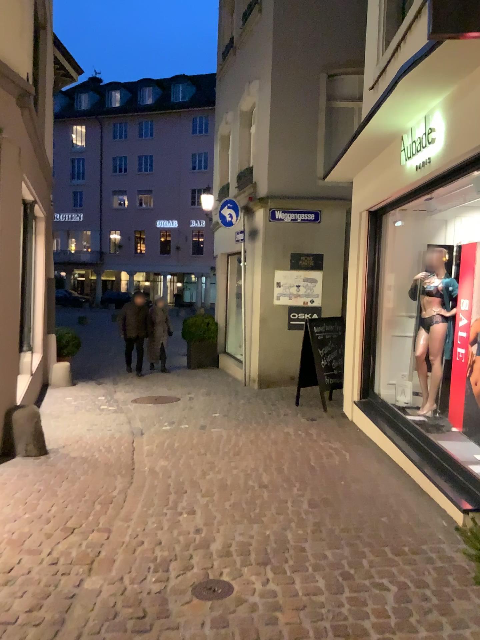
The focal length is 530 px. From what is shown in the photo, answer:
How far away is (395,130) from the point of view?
172 inches

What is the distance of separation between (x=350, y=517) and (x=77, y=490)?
197 cm

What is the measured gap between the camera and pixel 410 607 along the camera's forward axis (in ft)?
7.92

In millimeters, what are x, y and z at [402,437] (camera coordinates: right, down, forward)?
(1531, 1166, 4992)

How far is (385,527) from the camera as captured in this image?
329cm

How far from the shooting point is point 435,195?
186 inches

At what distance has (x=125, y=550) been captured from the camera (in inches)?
118

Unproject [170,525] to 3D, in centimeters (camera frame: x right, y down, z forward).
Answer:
(-43, 134, 336)

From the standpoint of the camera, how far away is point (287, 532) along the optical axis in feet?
10.6

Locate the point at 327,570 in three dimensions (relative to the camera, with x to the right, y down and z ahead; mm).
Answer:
(457, 1328, 2754)

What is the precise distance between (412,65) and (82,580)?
10.9ft

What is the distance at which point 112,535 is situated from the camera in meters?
3.19

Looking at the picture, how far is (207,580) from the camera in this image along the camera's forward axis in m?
2.67

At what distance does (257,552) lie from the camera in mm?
2961
